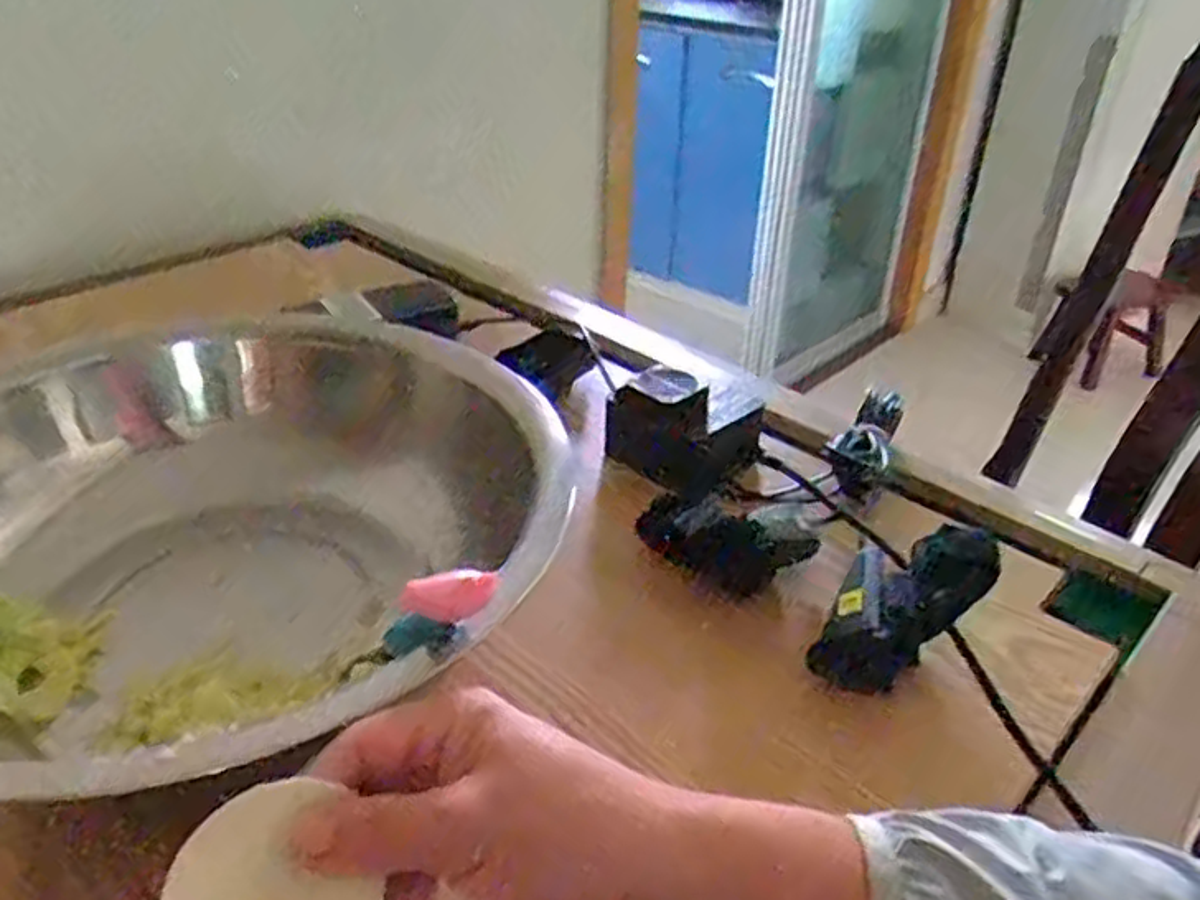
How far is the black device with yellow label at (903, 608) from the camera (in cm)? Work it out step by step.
Endpoints: (970, 526), (825, 680)
True size ≈ 10.0 cm
Apparent size = √((970 - 825)² + (680 - 526)²) = 212 px
Focal length ≈ 920 px
Distance = focal length × true size / apparent size = 920 × 10.0 / 212 = 43.4 cm
